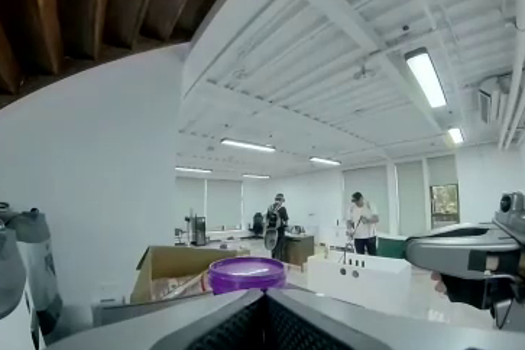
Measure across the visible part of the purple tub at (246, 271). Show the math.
Physical size ≈ 16.1 cm
Edge pixels: (206, 277), (284, 270)
Size in pixels = √((284 − 206)² + (277 − 270)²) = 78 px
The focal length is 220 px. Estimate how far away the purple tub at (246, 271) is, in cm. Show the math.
Distance from the camera = focal length × physical size / size in pixels = 220 × 16.1 / 78 = 45.4 cm
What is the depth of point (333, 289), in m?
3.12
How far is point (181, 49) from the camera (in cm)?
166.8
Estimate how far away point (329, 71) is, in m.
2.25
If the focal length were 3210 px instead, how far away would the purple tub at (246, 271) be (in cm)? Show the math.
Distance from the camera = focal length × physical size / size in pixels = 3210 × 16.1 / 78 = 662.6 cm
